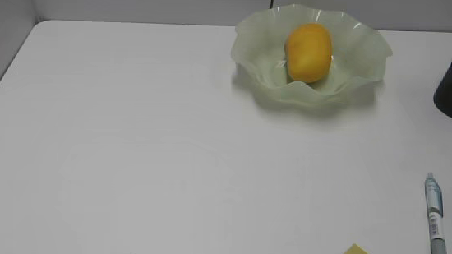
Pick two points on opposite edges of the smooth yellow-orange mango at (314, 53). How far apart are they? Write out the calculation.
True size ≈ 6.0 cm
Edge pixels: (286, 53), (331, 53)
Apparent size = 331 − 286 = 45 px
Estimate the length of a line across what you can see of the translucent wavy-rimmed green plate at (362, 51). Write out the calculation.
True size ≈ 19.6 cm
Edge pixels: (234, 44), (384, 68)
Apparent size = √((384 − 234)² + (68 − 44)²) = 152 px
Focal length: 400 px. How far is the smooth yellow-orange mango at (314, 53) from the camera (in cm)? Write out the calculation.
Distance = focal length × true size ÷ apparent size = 400 × 6.0 ÷ 45 = 53.3 cm
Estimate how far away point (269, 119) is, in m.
0.53
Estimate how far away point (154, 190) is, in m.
0.45
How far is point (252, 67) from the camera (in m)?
0.53
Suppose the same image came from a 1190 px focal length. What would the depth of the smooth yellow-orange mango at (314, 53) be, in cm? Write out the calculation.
Distance = focal length × true size ÷ apparent size = 1190 × 6.0 ÷ 45 = 158.7 cm
